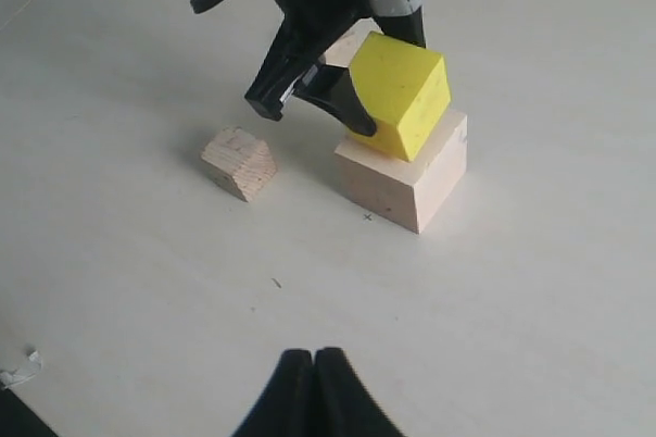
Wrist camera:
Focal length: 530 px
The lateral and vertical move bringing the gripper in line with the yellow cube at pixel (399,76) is 0.068 metres right and 0.049 metres up.
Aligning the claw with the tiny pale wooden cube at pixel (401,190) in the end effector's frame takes 0.079 metres right and 0.041 metres down.
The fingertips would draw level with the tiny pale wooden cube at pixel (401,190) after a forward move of 0.321 metres.
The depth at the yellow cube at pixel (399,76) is 0.384 metres.
